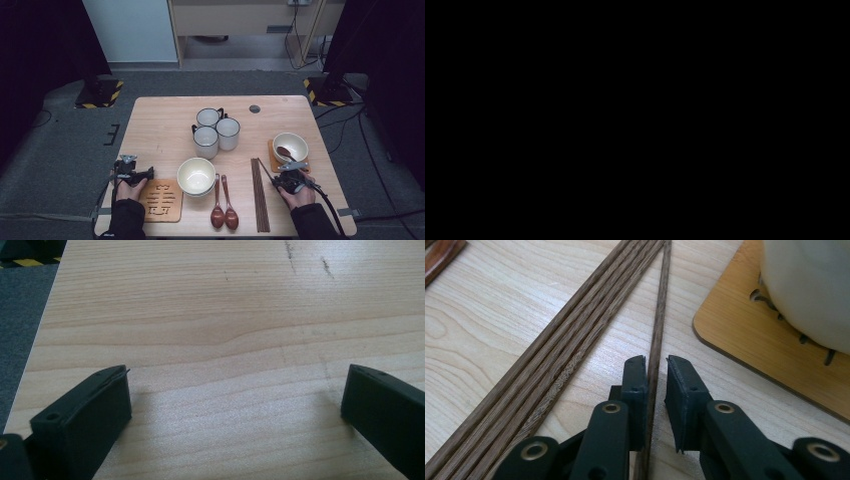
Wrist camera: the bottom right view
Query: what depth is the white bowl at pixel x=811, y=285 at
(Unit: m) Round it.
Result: The camera is 0.08 meters from the white bowl at pixel x=811, y=285.
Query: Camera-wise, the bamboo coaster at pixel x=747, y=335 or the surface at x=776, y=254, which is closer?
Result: The nearer one is the surface at x=776, y=254.
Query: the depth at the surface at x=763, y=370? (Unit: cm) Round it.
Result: 12 centimeters, roughly.
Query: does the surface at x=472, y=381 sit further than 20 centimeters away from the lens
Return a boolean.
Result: False
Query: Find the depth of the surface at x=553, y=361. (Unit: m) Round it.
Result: Roughly 0.12 meters from the viewpoint.
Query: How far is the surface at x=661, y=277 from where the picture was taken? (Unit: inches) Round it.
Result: The camera is 6 inches from the surface at x=661, y=277.
